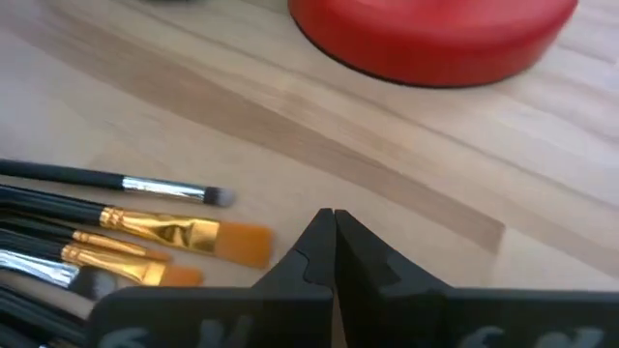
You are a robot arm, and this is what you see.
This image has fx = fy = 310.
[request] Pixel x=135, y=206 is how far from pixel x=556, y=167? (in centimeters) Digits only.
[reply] 16.2
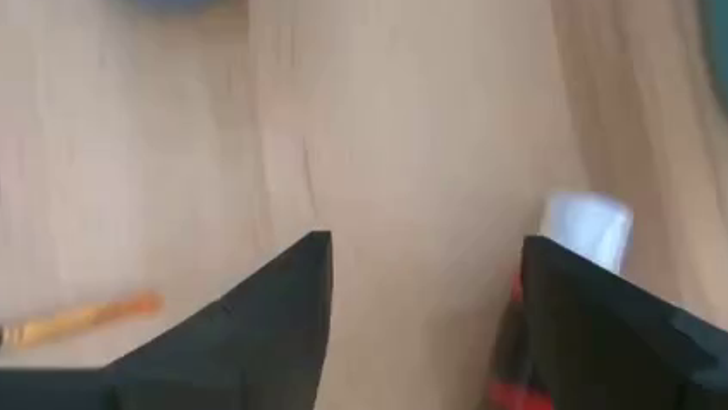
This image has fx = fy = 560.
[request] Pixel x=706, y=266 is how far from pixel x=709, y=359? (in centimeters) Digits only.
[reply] 15.7
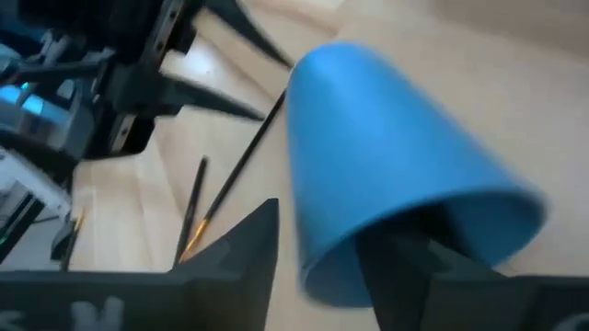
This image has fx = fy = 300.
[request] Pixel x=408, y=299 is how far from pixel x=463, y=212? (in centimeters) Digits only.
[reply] 5.4
